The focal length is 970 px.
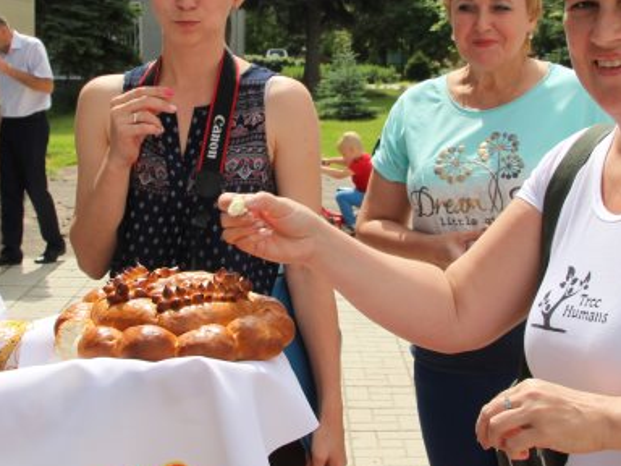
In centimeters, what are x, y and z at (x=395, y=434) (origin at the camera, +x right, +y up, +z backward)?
(46, -110, -549)

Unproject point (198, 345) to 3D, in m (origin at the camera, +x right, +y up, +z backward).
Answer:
(-0.21, -0.21, -1.84)

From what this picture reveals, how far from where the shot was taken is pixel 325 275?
2.38 meters

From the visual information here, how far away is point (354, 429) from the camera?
5547mm

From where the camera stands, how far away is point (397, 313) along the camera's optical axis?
232 centimetres

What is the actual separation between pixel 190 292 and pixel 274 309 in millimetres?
180

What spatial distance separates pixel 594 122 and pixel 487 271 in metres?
0.98

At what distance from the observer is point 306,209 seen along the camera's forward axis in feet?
7.82

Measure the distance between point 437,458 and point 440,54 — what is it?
5384cm

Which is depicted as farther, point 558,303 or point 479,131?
point 479,131

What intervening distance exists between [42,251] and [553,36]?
1916cm

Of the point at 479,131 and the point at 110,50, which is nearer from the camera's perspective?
the point at 479,131

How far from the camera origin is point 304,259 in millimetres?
2350

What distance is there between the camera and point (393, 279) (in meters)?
2.34

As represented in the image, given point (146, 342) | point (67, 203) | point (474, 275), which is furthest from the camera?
point (67, 203)

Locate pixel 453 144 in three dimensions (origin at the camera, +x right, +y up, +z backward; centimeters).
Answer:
(46, 29, -315)

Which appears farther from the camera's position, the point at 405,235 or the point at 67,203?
the point at 67,203

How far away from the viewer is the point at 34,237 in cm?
1052

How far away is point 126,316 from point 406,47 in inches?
2397

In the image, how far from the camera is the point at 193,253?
2.58 m

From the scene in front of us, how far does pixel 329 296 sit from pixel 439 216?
660 mm

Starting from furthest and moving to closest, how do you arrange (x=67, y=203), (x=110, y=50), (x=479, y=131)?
(x=110, y=50), (x=67, y=203), (x=479, y=131)

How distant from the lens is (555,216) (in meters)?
2.19
